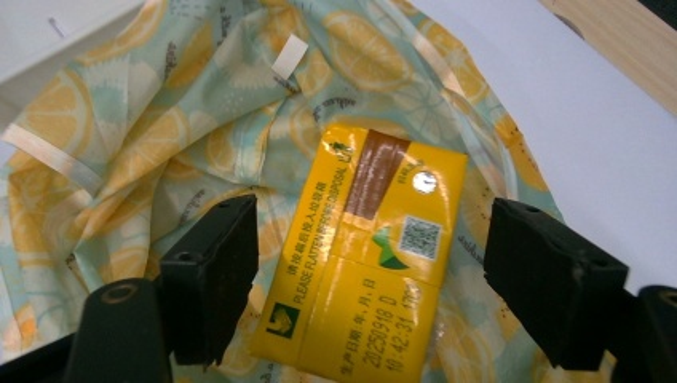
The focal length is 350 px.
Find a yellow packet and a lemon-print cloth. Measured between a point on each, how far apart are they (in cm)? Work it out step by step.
Yellow packet: pixel (344, 327), depth ≈ 8.1 cm
Lemon-print cloth: pixel (165, 128), depth ≈ 15.3 cm
Gap in the image plane ≈ 9.8 cm
Depth gap = 15.3 - 8.1 = 7.2 cm
Distance = √(gap in the image plane² + depth gap²) = √(9.8² + 7.2²) = 12.2 cm
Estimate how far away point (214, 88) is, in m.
0.164
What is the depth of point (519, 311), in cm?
8.5
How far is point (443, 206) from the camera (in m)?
0.089
